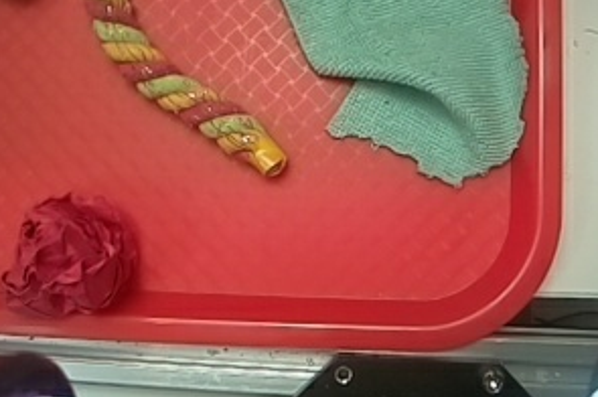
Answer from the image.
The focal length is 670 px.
Question: Assuming x increases rightward, does the red scrunchie have a smaller x-coordinate than the image's centre pixel?
Answer: Yes

Question: Would it be a mistake to say the red scrunchie is bigger than the teal cloth at column 408, row 17?
Answer: Yes

Question: True or false: the teal cloth at column 408, row 17 is not larger than the red scrunchie in real life?
Answer: False

Question: Suppose a camera move to centre the red scrunchie is too large. Which side of centre will the red scrunchie end up on, right or left?
Answer: Right

Question: Relative to the teal cloth at column 408, row 17, is the camera's pointing error a rightward one?
Answer: No

